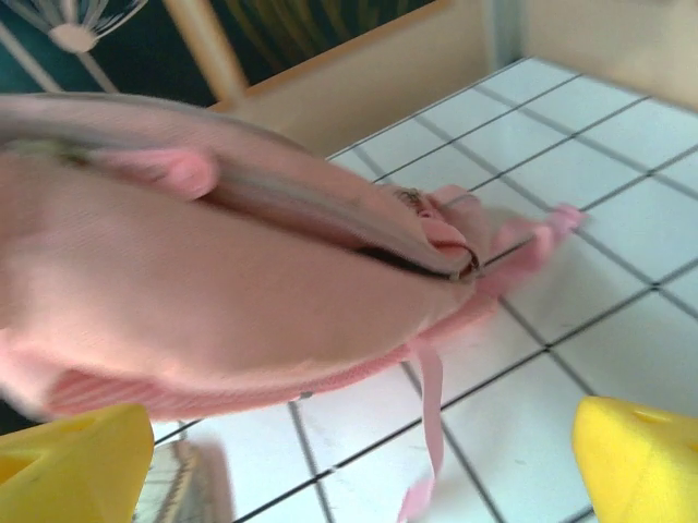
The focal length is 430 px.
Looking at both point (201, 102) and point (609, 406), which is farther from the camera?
point (201, 102)

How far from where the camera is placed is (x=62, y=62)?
0.507 m

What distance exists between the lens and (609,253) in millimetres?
367

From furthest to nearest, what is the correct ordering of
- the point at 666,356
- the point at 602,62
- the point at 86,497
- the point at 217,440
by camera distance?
the point at 602,62
the point at 217,440
the point at 666,356
the point at 86,497

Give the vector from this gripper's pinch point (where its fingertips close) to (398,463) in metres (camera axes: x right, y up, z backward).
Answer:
(0.034, -0.106, -0.212)

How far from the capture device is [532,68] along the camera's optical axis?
60.8 cm

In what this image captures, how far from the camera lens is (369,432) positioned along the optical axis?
1.072ft

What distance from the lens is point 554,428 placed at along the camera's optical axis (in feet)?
0.945

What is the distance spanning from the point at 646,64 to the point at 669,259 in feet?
0.902

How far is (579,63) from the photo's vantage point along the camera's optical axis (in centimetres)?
57.0

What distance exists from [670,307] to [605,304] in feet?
0.137

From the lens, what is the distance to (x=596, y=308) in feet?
1.103

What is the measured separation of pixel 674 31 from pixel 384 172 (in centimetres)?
33.4

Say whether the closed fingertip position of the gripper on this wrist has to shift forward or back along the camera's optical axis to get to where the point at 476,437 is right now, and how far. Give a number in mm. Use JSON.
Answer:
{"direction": "forward", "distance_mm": 208}

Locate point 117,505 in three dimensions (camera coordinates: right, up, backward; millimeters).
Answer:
(-45, -46, -83)

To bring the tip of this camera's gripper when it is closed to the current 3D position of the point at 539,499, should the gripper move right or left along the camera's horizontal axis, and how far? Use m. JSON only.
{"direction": "right", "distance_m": 0.116}

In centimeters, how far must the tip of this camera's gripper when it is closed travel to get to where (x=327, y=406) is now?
27.2

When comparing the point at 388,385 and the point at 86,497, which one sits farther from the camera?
the point at 388,385

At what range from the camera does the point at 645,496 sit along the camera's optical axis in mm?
71

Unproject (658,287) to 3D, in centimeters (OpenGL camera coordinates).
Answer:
(24.2, -1.6, -33.3)

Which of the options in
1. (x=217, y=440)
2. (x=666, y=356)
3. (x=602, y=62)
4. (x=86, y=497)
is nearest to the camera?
(x=86, y=497)

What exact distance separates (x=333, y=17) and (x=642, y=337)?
1.731 ft

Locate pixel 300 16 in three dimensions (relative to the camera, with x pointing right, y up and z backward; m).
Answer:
(-0.064, 0.330, -0.565)

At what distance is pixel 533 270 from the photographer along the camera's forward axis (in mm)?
379

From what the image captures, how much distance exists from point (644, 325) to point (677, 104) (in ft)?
0.993

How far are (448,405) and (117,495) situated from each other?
275mm

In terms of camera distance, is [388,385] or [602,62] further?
[602,62]
